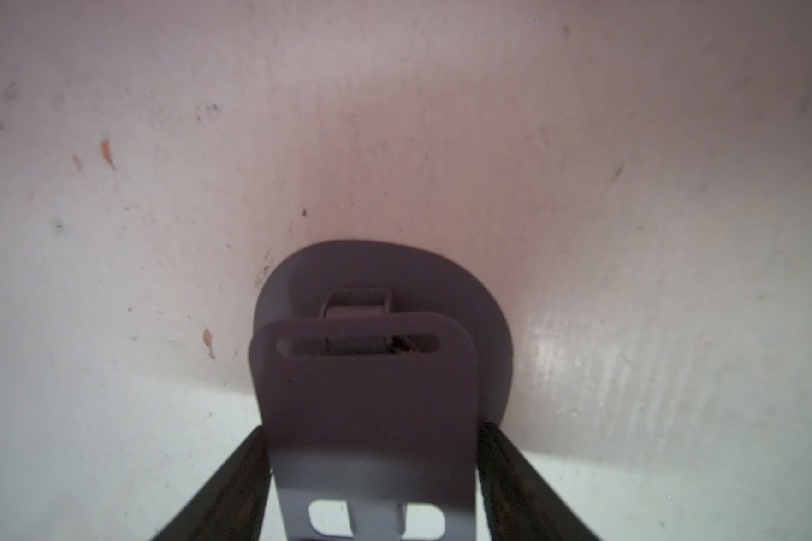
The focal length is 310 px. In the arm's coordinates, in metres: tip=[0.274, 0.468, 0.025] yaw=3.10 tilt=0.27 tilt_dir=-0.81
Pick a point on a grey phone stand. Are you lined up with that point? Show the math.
Grey phone stand: pixel (366, 396)
Going straight down, the gripper lands at: (379, 442)
Error right in the picture ≈ -0.002 m
Error up in the picture ≈ 0.022 m
Picture right, in the arm's axes = (cos(yaw), sin(yaw)) = (cos(3.10), sin(3.10)) = (-0.999, 0.042)
Picture up, in the arm's axes = (-sin(yaw), cos(yaw)) = (-0.042, -0.999)
Move = error right × picture right + error up × picture up = -0.002 × (-0.999, 0.042) + 0.022 × (-0.042, -0.999) = (0.001, -0.022) m
Target = tip + move = (0.274, 0.468) + (0.001, -0.022) = (0.275, 0.446) m
Distance to move = √(0.001² + (-0.022)²) = 0.022 m
Lined up (within 0.02 m)? 0.022 ≥ 0.02, so no
